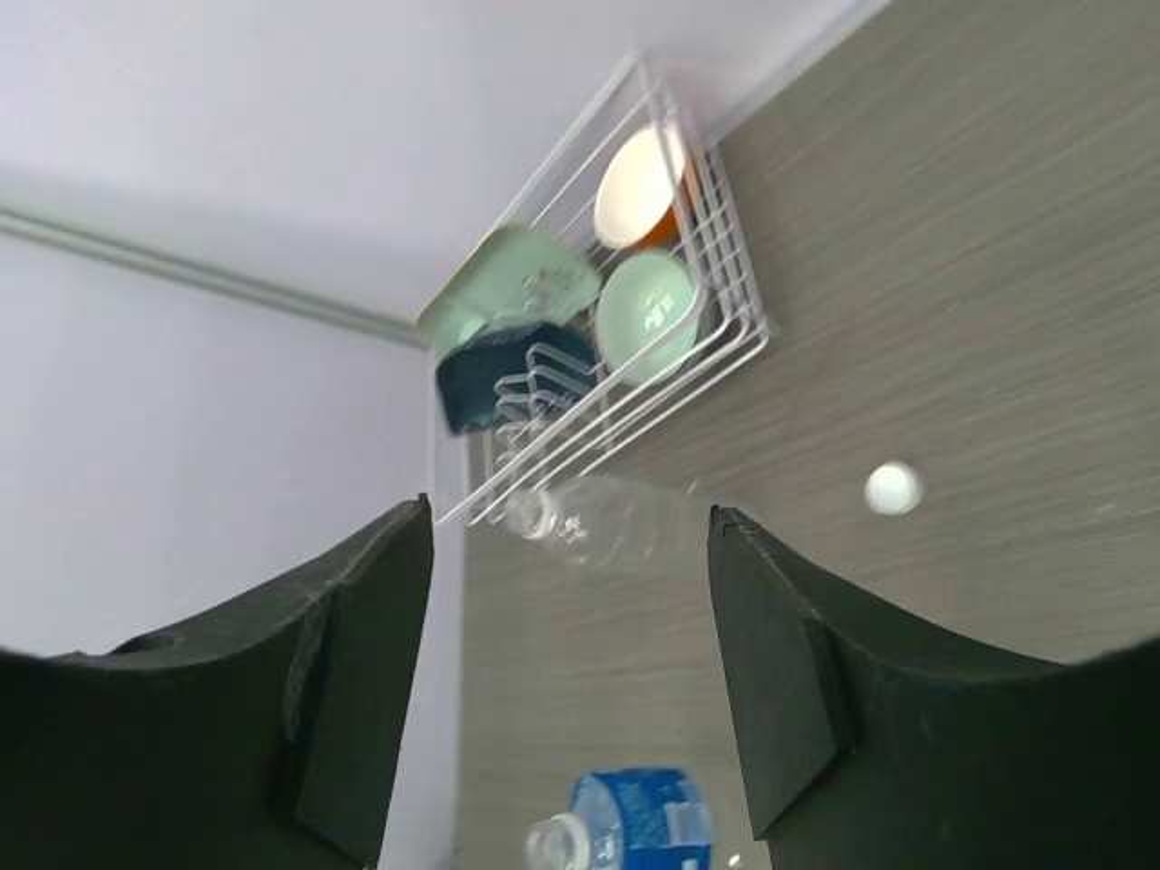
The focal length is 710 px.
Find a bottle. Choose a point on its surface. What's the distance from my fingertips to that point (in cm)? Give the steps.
Where the fingertips would meet: pixel (569, 520), depth ~ 14.9 cm
Bottle: pixel (638, 816), depth ~ 37.8 cm
Forward = object depth - fingertip depth = 37.8 - 14.9 = 22.9 cm
Right of the fingertips ~ 3.3 cm
Down from the fingertips ~ 18.7 cm
Distance = sqrt(forward**2 + right**2 + down**2) = sqrt(22.9**2 + 3.3**2 + 18.7**2) = 29.7 cm
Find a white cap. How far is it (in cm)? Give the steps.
Pixel: (896, 488)
Edge pixels: (894, 463), (894, 513)
Apparent size = 513 - 463 = 50 px
Actual size ~ 3.2 cm
Depth = focal length * actual size / apparent size = 710 * 3.2 / 50 = 45.4 cm
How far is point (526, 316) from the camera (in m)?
0.789
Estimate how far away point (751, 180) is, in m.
0.628
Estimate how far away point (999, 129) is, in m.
0.450
